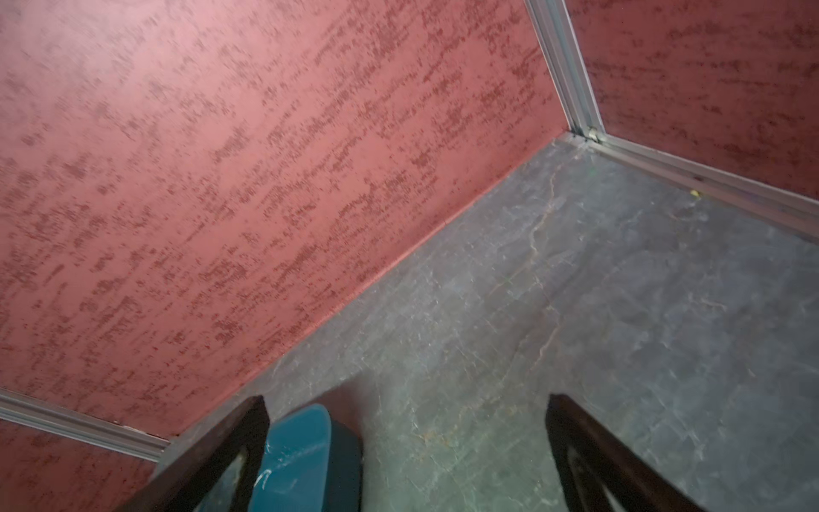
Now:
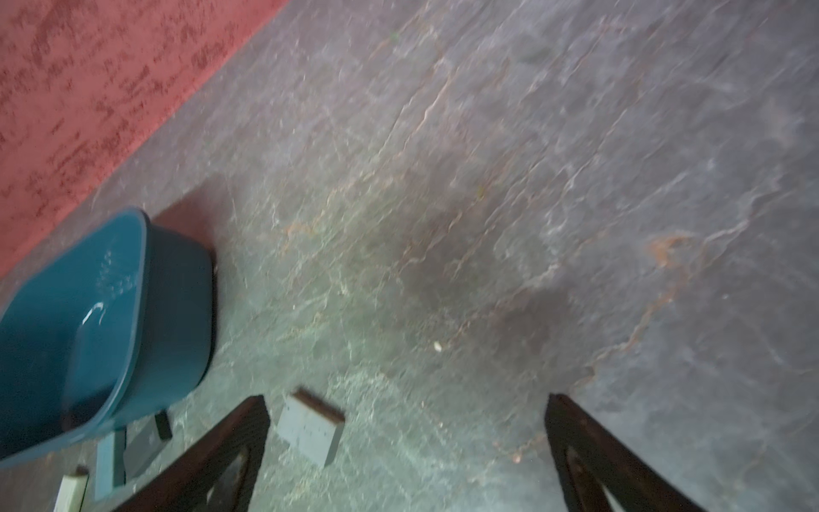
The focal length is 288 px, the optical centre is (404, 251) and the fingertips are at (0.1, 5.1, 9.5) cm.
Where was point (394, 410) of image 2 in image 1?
out of view
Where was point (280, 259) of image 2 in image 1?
[418, 465]
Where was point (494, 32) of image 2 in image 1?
[592, 291]
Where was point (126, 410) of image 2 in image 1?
out of view
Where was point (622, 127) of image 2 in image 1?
[741, 404]
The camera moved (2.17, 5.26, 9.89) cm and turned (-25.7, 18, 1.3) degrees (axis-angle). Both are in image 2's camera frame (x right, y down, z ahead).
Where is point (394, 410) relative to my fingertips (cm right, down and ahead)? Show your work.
Match in image 1: out of view, so can't triangulate
Depth ≈ 17.8 cm
Right of the camera ≈ -0.6 cm
Down from the camera ≈ 9.2 cm
Offset = (right, down, depth) - fingertips = (-0.6, 9.2, 17.8) - (0.1, 5.1, 9.5) = (-0.7, 4.1, 8.3) cm
If I closed now, would that point be between the fingertips? no
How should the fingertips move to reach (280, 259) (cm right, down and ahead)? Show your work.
Match in image 1: (418, 465)
Lens distortion: small
Corrected for the turn = (418, 465) rotated by (25.7, -18, -1.3) degrees = (333, 310)
Parallax in x = 333 - 280 = 53 px
Pixels from centre = 333 - 404 = -71 px
Depth = (focal length · move right - pixels from centre · move ahead) / parallax = (288 · 2.17 - (-71) · 9.89) / 53 = (624.96 - (-702.19)) / 53 = 1327.15 / 53 = 25.0 cm
Right of the camera = (x - centre x) · depth / focal length = (280 - 404) · 25.0 / 288 = -10.8 cm
Down from the camera = (y - centre y) · depth / focal length = (259 - 251) · 25.0 / 288 = 0.7 cm
Offset = (right, down, depth) - fingertips = (-10.8, 0.7, 25.0) - (0.1, 5.1, 9.5) = (-10.9, -4.4, 15.5) cm
If I closed now, would that point be between the fingertips? no
